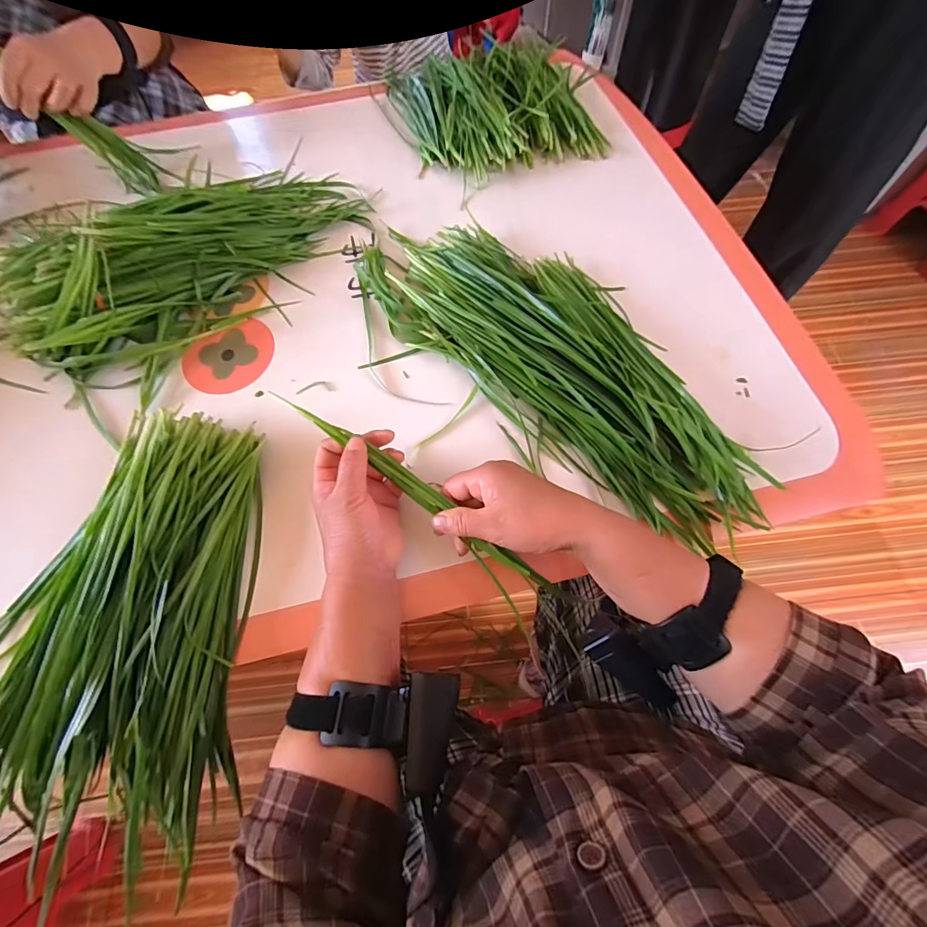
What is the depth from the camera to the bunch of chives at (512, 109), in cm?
58.3
